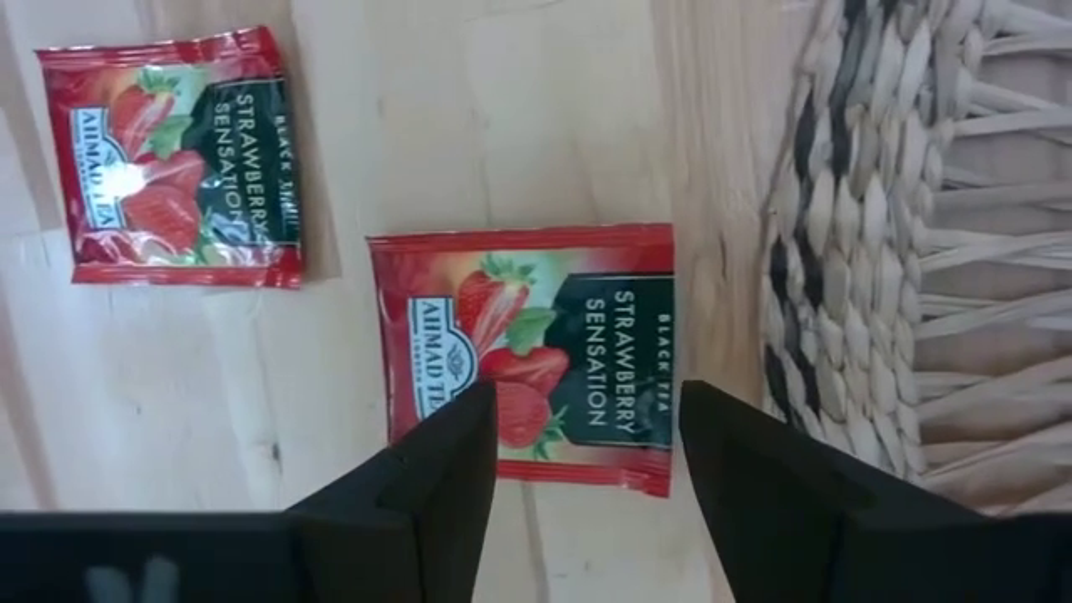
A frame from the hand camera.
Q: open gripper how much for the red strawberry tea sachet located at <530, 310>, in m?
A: 0.073 meters
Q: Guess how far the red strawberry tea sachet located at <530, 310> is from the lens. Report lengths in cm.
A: 13.2 centimeters
